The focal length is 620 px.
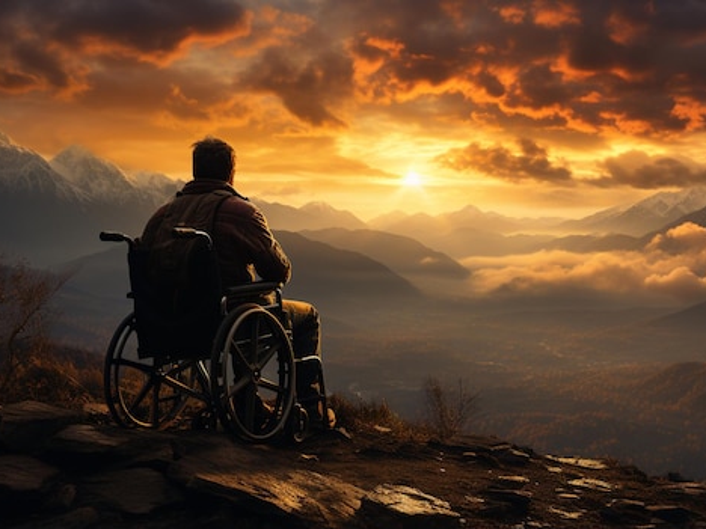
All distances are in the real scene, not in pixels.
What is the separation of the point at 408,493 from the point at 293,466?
3.36 feet

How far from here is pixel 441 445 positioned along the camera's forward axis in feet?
26.3

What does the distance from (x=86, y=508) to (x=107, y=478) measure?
18.0 inches

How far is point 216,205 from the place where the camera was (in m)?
5.60

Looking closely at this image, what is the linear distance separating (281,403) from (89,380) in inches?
399

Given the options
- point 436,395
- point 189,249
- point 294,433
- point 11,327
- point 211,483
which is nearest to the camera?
point 211,483

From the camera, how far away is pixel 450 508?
17.3ft

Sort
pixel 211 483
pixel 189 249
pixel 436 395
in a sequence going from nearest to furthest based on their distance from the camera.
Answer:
pixel 211 483 → pixel 189 249 → pixel 436 395

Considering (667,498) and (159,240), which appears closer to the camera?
(159,240)

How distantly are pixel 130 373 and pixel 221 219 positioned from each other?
18.5ft

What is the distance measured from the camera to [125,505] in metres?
4.38

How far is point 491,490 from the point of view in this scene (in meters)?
6.08

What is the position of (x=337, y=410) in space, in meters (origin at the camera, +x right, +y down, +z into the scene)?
(-0.23, 2.15, 9.07)

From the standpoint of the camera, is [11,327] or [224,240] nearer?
[224,240]

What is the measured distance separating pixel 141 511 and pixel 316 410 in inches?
124

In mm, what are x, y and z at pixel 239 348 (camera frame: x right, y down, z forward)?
(-986, 735, 5430)

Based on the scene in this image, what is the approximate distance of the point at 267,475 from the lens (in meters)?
4.91

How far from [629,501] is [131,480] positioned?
4827mm

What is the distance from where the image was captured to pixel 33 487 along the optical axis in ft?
14.3

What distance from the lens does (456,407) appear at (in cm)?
1384

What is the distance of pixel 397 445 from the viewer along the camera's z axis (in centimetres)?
772

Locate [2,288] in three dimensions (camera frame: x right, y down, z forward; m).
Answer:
(-10.85, 0.75, 19.83)

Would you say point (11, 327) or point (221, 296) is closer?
point (221, 296)
